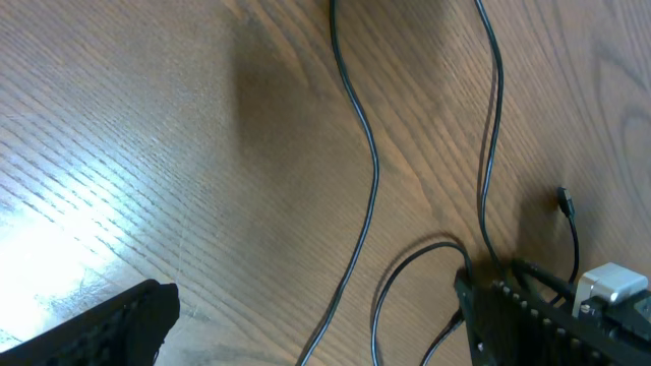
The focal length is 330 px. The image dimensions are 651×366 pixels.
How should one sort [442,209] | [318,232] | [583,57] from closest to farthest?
[318,232]
[442,209]
[583,57]

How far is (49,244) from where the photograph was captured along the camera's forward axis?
8.13 inches

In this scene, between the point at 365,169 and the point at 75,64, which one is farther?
the point at 365,169

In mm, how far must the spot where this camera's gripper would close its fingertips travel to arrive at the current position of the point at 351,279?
204

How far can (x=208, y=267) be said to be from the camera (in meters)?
0.245

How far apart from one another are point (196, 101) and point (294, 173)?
0.278 ft

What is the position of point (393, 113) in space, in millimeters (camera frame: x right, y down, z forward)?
(54, -58, 272)

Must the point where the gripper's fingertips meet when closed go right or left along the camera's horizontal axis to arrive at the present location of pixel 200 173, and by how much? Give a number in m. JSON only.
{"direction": "left", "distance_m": 0.088}

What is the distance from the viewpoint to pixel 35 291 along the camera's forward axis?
0.685ft

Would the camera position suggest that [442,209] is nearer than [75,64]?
No

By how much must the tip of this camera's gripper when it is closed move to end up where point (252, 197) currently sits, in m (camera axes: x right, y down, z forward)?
(-0.055, -0.023, 0.151)

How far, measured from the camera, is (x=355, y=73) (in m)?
0.254

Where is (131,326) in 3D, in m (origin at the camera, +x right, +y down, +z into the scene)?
(-0.048, 0.035, 0.080)

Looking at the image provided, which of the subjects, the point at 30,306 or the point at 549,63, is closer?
the point at 30,306

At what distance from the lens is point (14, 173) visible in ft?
0.633

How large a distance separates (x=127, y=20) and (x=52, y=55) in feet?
0.151

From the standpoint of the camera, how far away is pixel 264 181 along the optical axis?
0.809ft

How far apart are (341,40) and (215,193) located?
5.73 inches

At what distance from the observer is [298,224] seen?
0.864 feet

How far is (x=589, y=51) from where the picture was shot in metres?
0.337

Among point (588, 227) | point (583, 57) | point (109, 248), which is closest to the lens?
point (109, 248)

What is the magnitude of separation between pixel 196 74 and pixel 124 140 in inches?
2.46

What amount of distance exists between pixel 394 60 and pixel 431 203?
0.432ft

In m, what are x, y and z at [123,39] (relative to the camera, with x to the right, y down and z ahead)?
(-0.124, -0.088, 0.198)

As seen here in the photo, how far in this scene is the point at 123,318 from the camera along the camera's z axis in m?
0.076

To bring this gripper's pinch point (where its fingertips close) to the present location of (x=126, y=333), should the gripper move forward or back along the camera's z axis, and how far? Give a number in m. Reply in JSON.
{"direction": "back", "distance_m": 0.017}

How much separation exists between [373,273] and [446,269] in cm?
8.3
